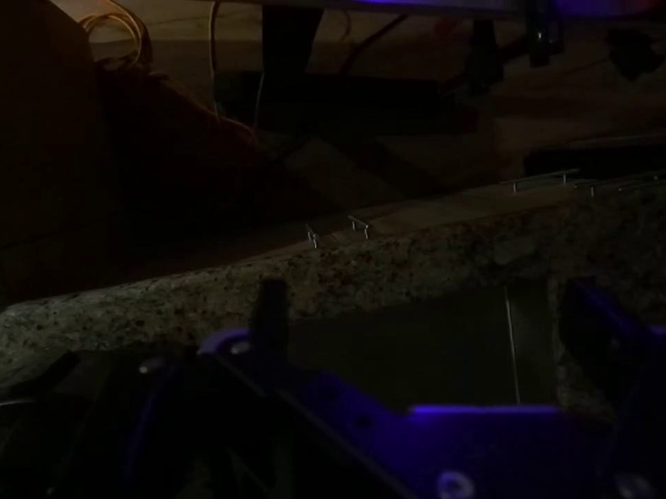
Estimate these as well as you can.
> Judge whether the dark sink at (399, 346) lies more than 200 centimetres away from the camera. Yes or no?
no
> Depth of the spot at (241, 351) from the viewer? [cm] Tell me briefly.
Close to 11.4 centimetres.
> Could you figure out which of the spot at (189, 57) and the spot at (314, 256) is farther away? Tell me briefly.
I think the spot at (189, 57).
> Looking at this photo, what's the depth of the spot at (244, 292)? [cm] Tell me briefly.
Roughly 66.6 centimetres from the viewpoint.
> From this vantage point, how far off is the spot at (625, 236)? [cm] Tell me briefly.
Looks like 71.4 centimetres.
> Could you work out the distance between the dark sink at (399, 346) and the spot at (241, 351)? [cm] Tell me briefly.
75.5 centimetres or so.
